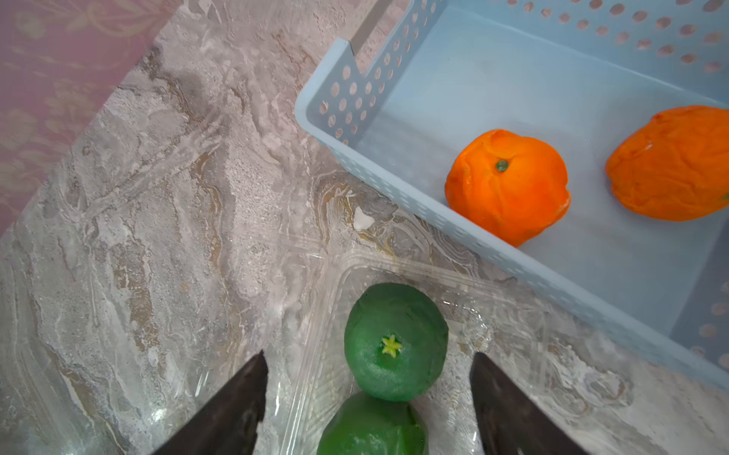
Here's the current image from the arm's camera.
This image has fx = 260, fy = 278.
Distance of the grey marbled counter at (157, 236) from the lens in m? Round it. Number only.
0.27
Distance of the surface at (72, 439) from camera < 0.1 m?
No.
Is the surface at (559, 157) in excess of 0.08 m from the lens?
Yes.
